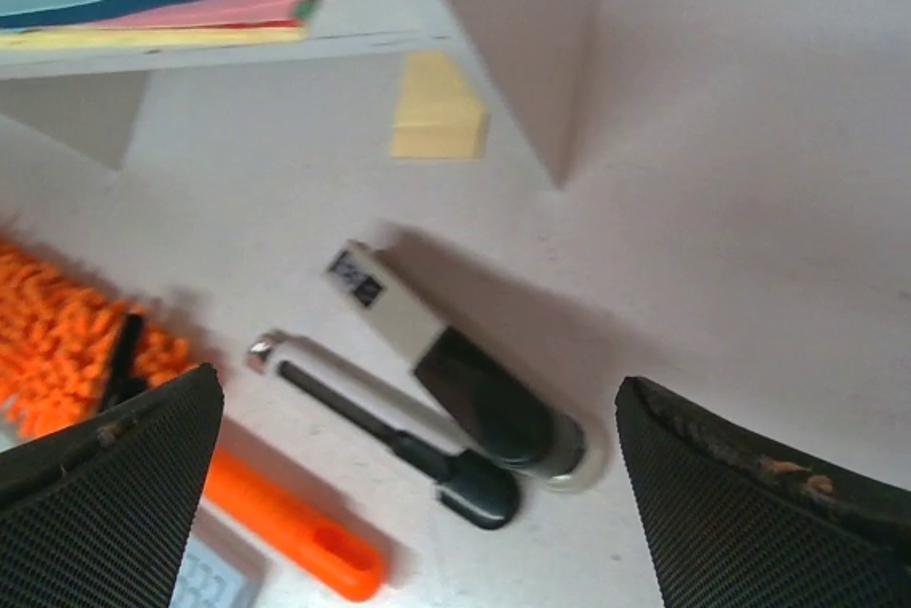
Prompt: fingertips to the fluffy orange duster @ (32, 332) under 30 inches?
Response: Yes.

